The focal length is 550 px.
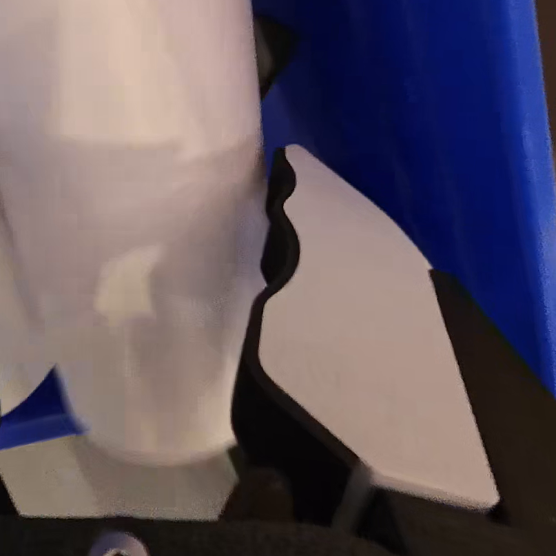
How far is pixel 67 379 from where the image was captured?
0.139m

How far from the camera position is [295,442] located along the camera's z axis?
0.075 m

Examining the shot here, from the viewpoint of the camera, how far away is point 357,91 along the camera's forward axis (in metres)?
0.156

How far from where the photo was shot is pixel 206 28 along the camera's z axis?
9.7cm

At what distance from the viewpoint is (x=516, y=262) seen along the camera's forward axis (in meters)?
0.120

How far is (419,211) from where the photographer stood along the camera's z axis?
0.158 metres

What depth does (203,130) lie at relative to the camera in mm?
106

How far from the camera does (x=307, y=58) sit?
0.588 ft
